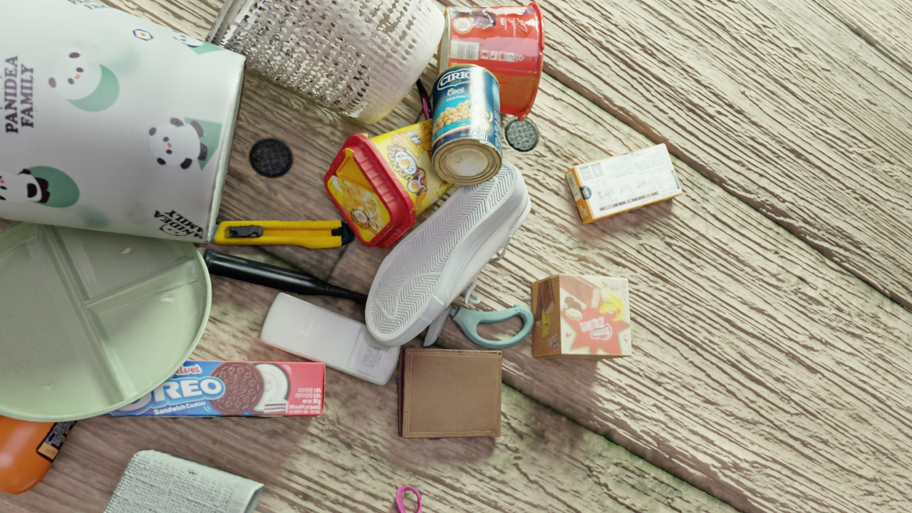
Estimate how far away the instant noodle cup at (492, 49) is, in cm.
78.7
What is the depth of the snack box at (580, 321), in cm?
78.5
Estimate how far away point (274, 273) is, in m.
0.704
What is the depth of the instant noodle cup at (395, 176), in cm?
73.6
